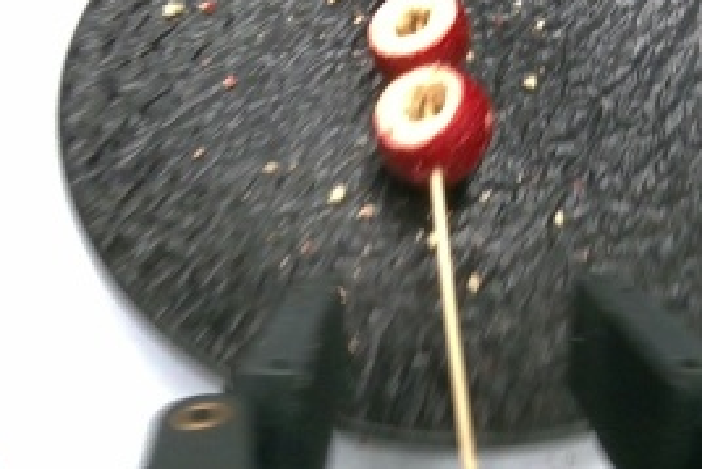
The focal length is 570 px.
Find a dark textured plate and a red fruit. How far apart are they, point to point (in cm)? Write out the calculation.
Dark textured plate: at (650, 145), depth ≈ 16.9 cm
Red fruit: at (433, 116), depth ≈ 14.2 cm
Offset across the image ≈ 6.7 cm
Depth offset = 16.9 − 14.2 = 2.7 cm
Straight-line distance = √(offset across the image² + depth offset²) = √(6.7² + 2.7²) = 7.2 cm
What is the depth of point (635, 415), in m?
0.079
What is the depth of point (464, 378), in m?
0.130
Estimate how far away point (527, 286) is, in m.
0.147
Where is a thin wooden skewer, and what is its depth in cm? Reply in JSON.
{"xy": [449, 310], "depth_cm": 13.3}
